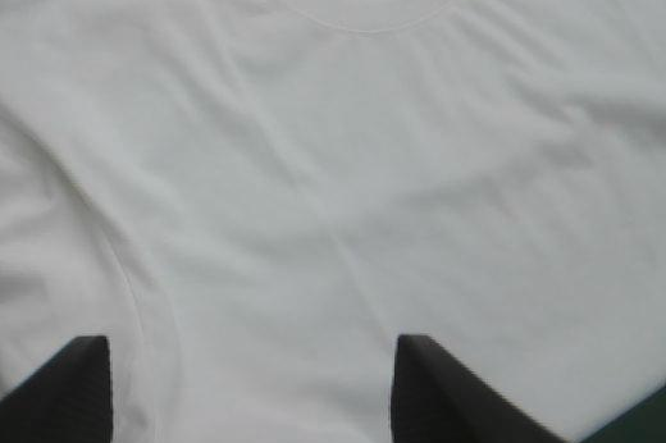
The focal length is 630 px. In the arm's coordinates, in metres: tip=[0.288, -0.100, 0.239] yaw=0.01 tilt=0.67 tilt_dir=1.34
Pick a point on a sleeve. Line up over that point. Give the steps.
Sleeve: at (16, 247)
Going straight down, the gripper lands at: (188, 393)
Error right in the image ~ -0.073 m
Error up in the image ~ 0.060 m
Image right, in the arm's axes = (cos(yaw), sin(yaw)) = (cos(0.01), sin(0.01)) = (1.000, 0.010)
Image up, in the arm's axes = (-sin(yaw), cos(yaw)) = (-0.010, 1.000)
Move = error right * image right + error up * image up = -0.073 * (1.000, 0.010) + 0.060 * (-0.010, 1.000) = (-0.074, 0.059) m
New position = tip + move = (0.288, -0.100) + (-0.074, 0.059) = (0.214, -0.041) m
Length of the move = sqrt((-0.074)**2 + 0.059**2) = 0.095 m
Lined up before moving (within 0.02 m)? 0.095 >= 0.02, so no
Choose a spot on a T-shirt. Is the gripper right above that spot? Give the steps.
T-shirt: at (251, 160)
Going straight down, the gripper lands at: (188, 393)
Error right in the image ~ 0.031 m
Error up in the image ~ 0.109 m
Image right, in the arm's axes = (cos(yaw), sin(yaw)) = (cos(0.01), sin(0.01)) = (1.000, 0.010)
Image up, in the arm's axes = (-sin(yaw), cos(yaw)) = (-0.010, 1.000)
Move = error right * image right + error up * image up = 0.031 * (1.000, 0.010) + 0.109 * (-0.010, 1.000) = (0.030, 0.109) m
New position = tip + move = (0.288, -0.100) + (0.030, 0.109) = (0.318, 0.009) m
Length of the move = sqrt(0.030**2 + 0.109**2) = 0.113 m
Lined up (within 0.02 m)? 0.113 >= 0.02, so no
